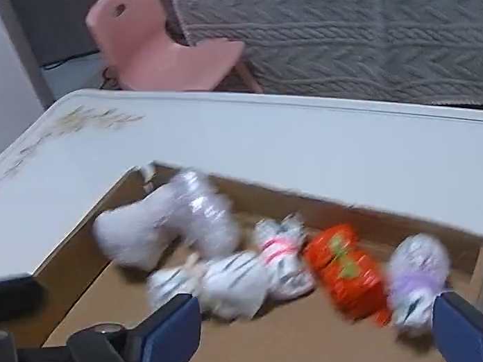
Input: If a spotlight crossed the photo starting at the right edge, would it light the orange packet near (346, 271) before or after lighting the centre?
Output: Before.
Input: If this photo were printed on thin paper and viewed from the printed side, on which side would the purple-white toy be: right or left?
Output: Right.
